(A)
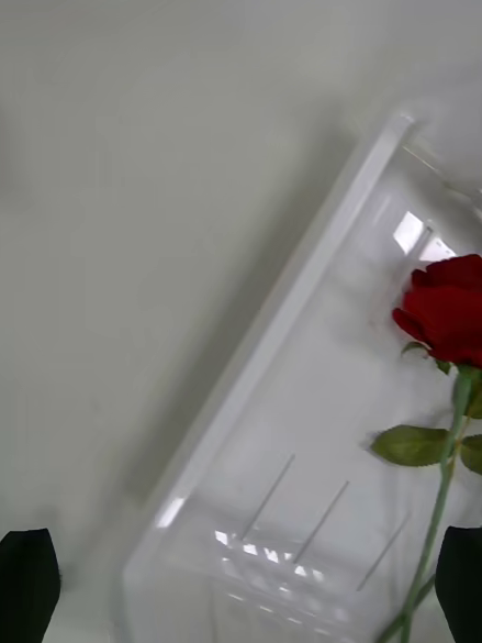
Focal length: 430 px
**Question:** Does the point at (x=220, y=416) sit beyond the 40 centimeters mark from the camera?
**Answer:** no

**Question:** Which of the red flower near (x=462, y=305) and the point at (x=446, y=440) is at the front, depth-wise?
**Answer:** the red flower near (x=462, y=305)

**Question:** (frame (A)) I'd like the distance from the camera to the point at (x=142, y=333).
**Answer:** 27.5 centimeters

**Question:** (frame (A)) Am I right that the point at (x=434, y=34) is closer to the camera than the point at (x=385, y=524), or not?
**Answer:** yes

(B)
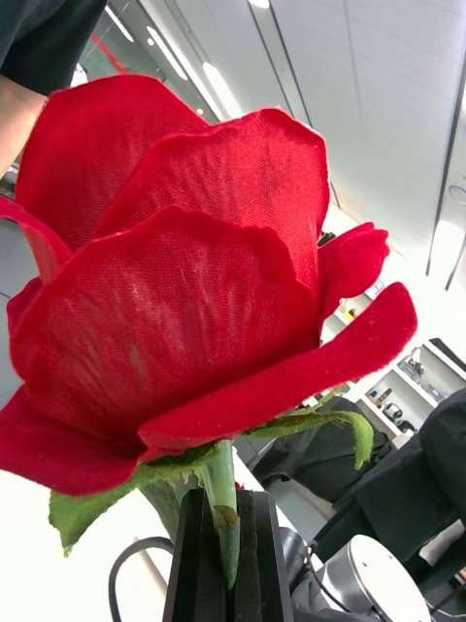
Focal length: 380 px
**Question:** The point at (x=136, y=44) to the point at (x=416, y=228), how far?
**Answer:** 502.3 centimeters

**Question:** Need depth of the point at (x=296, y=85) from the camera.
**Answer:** 423.8 centimeters

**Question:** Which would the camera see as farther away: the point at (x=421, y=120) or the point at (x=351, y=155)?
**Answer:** the point at (x=351, y=155)

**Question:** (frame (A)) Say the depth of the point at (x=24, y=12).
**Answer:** 23.6 centimeters

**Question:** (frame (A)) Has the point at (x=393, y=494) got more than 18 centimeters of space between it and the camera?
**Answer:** yes

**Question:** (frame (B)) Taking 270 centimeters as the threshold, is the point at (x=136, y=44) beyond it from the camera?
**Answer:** yes

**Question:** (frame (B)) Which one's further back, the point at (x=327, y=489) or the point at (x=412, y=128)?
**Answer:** the point at (x=412, y=128)

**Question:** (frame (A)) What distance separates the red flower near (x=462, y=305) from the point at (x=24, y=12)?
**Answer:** 28.9 centimeters

